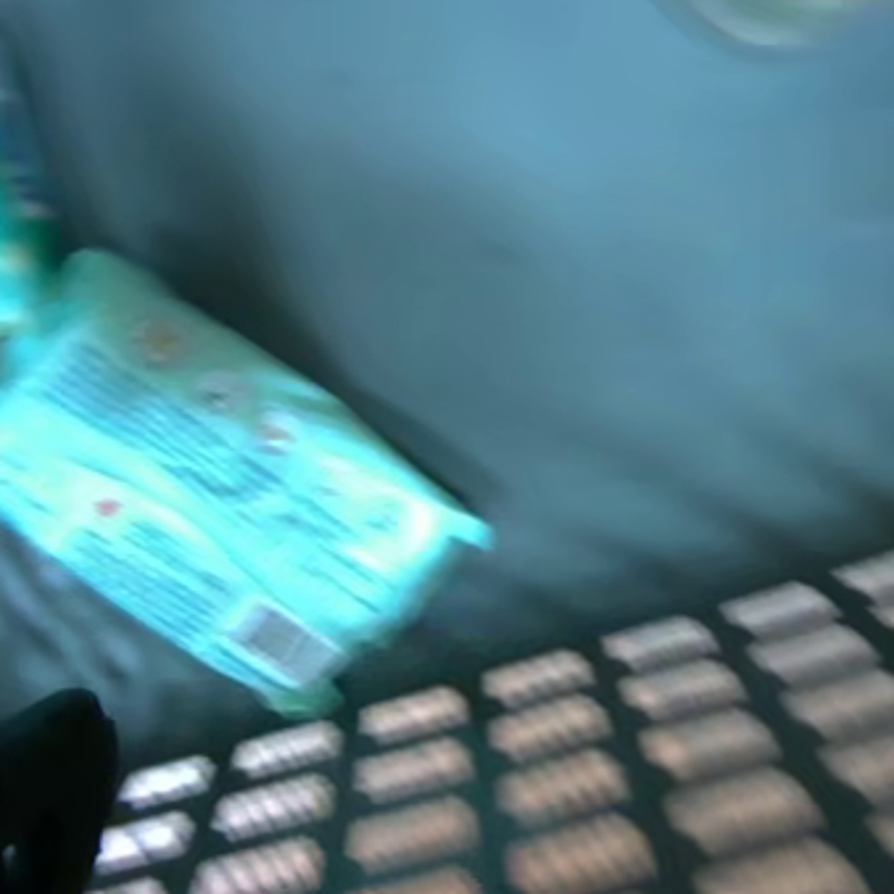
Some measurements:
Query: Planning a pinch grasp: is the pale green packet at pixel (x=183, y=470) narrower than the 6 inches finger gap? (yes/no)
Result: yes
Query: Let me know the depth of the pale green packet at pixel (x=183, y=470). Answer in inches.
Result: approximately 8.7 inches
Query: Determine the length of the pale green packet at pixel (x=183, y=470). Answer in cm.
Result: approximately 12.4 centimeters
